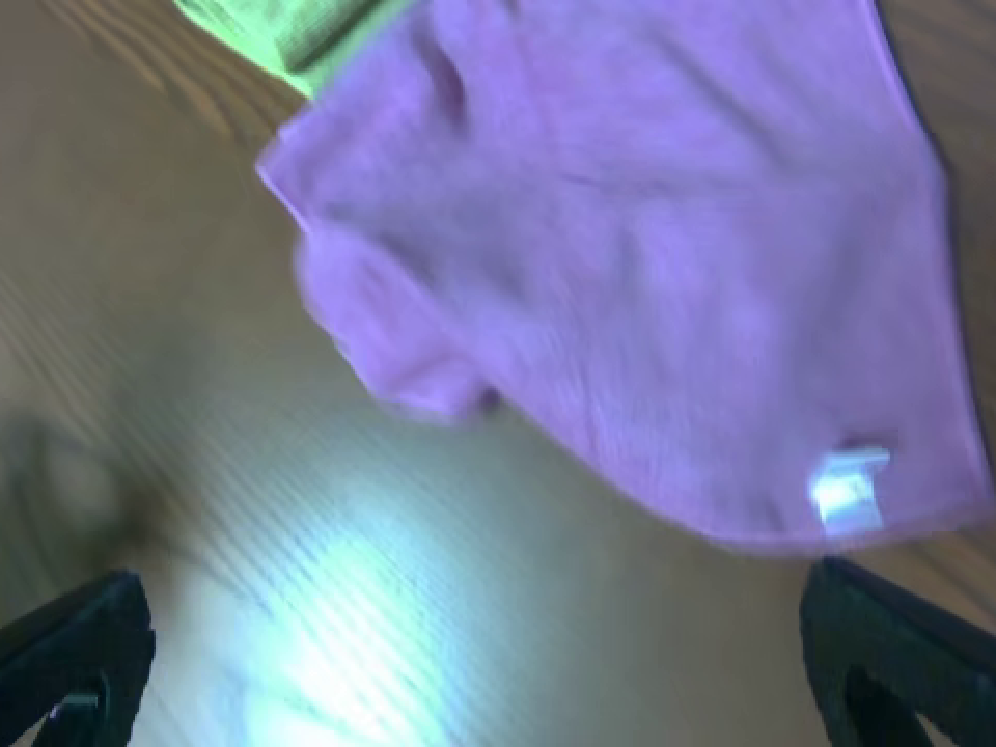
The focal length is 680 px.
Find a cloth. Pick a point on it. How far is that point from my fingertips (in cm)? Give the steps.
Where the fingertips would meet: pixel (459, 617), depth ≈ 9.5 cm
Cloth: pixel (613, 187), depth ≈ 30.2 cm
Forward = object depth − fingertip depth = 30.2 − 9.5 = 20.7 cm
Right of the fingertips ≈ 6.9 cm
Down from the fingertips ≈ -11.7 cm
Distance = √(forward² + right² + down²) = √(20.7² + 6.9² + (-11.7)²) = 24.8 cm
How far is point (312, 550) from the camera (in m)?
0.320
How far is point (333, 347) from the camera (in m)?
0.332
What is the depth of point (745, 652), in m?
0.262
